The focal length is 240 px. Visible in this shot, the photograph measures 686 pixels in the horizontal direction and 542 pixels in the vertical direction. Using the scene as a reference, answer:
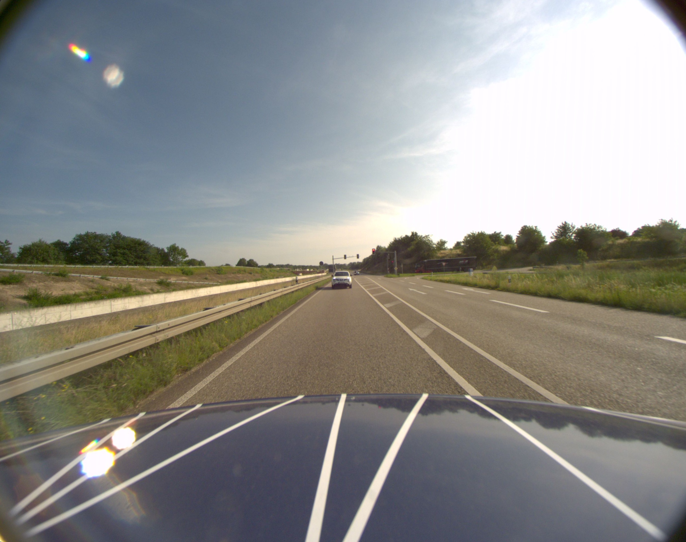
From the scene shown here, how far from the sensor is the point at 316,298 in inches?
573

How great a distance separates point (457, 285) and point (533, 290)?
8.86 m

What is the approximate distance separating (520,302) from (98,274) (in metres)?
77.0

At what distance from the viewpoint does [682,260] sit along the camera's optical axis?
53248 millimetres

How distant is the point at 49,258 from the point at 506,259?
5127 inches

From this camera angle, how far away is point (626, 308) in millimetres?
8658

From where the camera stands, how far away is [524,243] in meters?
74.0

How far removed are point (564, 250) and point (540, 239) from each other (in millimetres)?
8856

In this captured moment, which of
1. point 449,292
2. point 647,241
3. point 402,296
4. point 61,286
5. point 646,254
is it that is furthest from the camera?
point 647,241

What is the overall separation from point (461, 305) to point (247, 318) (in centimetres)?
864

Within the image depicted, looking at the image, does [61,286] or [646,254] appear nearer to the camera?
[61,286]

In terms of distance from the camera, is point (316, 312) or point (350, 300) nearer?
point (316, 312)

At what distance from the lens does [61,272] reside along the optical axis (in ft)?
139

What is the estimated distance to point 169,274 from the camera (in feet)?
247

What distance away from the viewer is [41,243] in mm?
67148

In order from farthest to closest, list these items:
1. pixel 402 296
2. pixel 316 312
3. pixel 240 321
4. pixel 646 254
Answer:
pixel 646 254
pixel 402 296
pixel 316 312
pixel 240 321

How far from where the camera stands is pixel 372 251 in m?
53.4

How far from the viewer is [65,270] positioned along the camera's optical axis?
4267 cm

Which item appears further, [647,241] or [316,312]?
[647,241]

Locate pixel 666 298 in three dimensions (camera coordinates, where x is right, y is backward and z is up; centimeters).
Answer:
(1067, -798, -82)

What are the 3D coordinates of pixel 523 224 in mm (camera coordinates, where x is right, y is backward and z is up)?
(56255, -75540, 15267)

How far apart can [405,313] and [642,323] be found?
21.3 ft

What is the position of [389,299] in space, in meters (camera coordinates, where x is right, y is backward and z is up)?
(2.46, -13.07, -1.39)
